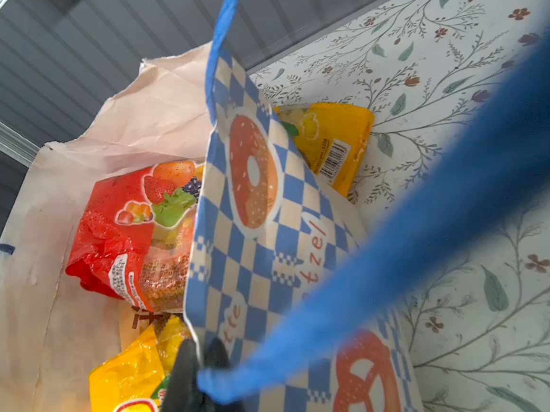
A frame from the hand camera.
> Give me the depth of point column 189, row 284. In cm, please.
9.1 centimeters
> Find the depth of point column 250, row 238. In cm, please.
12.6 centimeters
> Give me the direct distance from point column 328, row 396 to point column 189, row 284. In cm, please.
8.2 centimeters
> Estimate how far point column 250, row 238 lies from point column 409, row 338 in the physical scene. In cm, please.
24.6 centimeters
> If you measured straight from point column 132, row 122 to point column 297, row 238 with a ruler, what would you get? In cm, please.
13.7 centimeters
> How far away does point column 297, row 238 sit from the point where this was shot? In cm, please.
15.7 centimeters
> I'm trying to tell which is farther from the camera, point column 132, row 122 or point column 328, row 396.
point column 132, row 122
